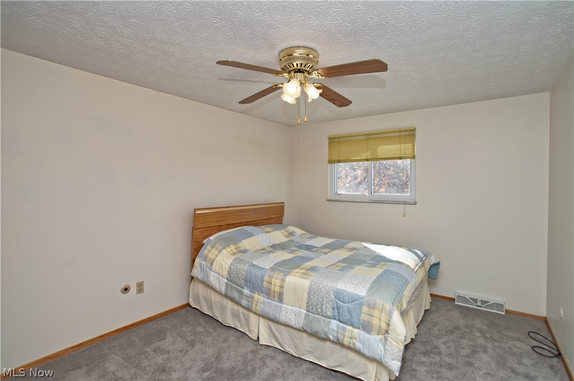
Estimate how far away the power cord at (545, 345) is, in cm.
224.4
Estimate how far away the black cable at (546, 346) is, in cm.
224.4
